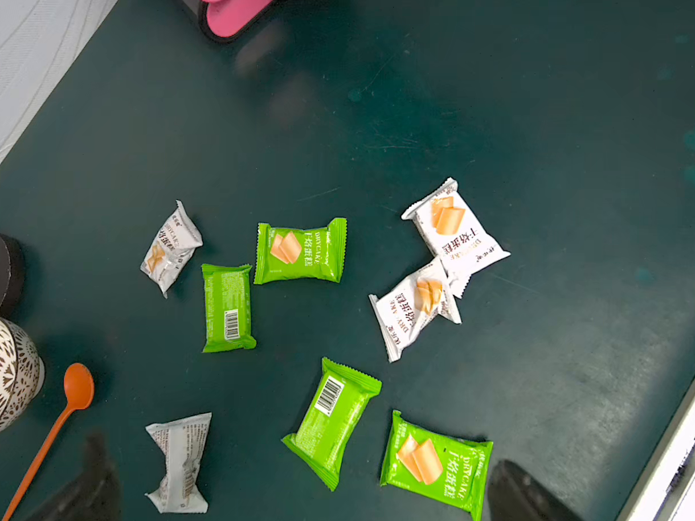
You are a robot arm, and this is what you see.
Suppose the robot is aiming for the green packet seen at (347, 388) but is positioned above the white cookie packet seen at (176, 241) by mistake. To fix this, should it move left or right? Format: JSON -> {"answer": "right"}
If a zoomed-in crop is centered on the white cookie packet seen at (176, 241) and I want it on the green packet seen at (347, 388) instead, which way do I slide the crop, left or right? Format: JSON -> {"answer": "right"}
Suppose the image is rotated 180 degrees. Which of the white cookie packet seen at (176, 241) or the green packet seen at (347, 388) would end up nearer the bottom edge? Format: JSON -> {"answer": "the white cookie packet"}
